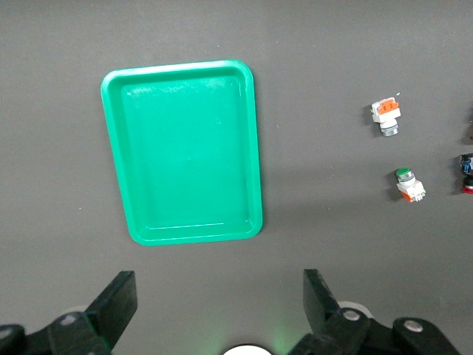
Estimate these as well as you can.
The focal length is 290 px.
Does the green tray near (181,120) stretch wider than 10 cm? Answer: yep
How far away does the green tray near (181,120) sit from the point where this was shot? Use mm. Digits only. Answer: 532
